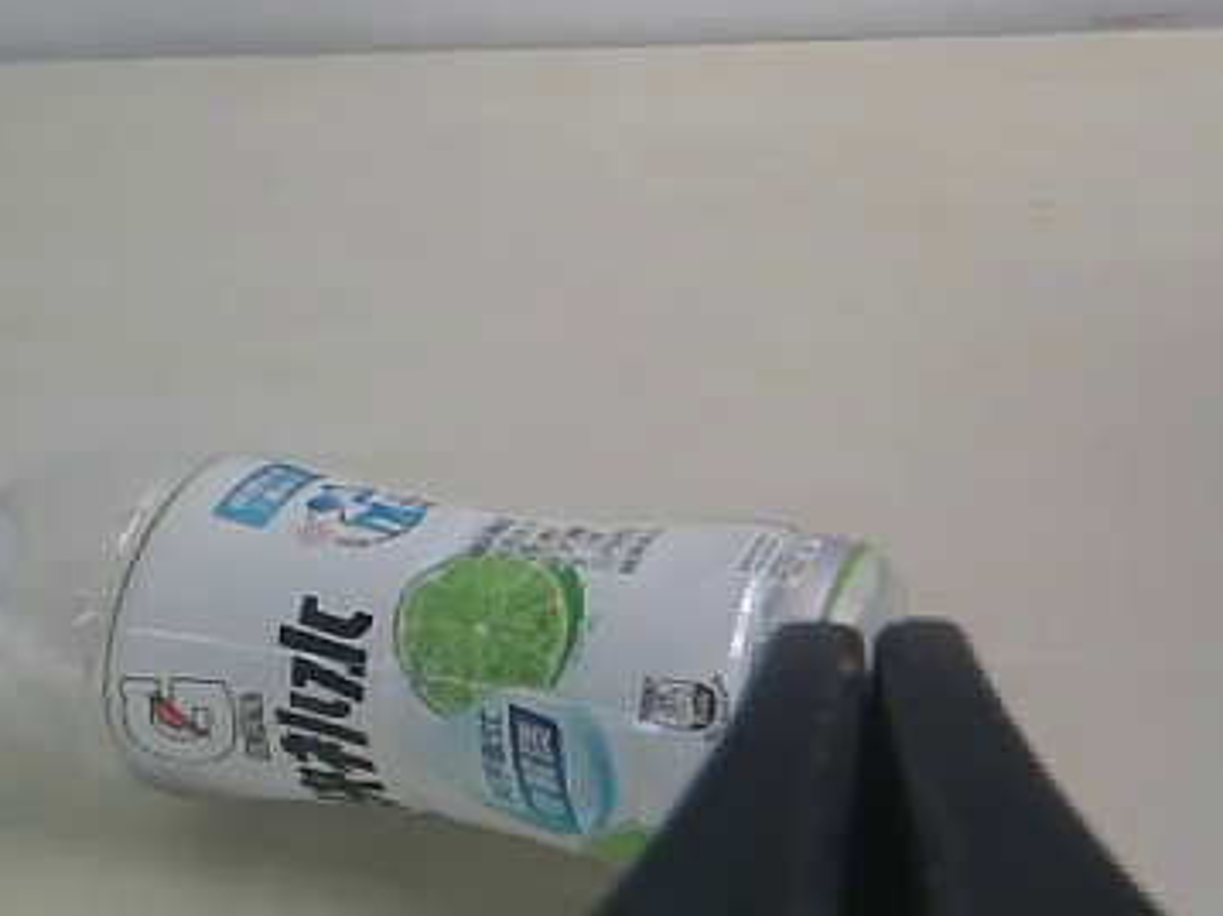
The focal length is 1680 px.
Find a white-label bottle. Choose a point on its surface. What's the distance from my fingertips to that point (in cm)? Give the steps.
Where the fingertips would meet: pixel (881, 747), depth ≈ 12.0 cm
White-label bottle: pixel (230, 630), depth ≈ 31.0 cm
Ahead = object depth - fingertip depth = 31.0 - 12.0 = 19.0 cm
Right of the fingertips ≈ -11.7 cm
Down from the fingertips ≈ 3.2 cm
Distance = √(ahead² + right² + down²) = √(19.0² + (-11.7)² + 3.2²) = 22.5 cm
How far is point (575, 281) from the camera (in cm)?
52.3
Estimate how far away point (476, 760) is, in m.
0.29
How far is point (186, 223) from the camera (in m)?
0.56
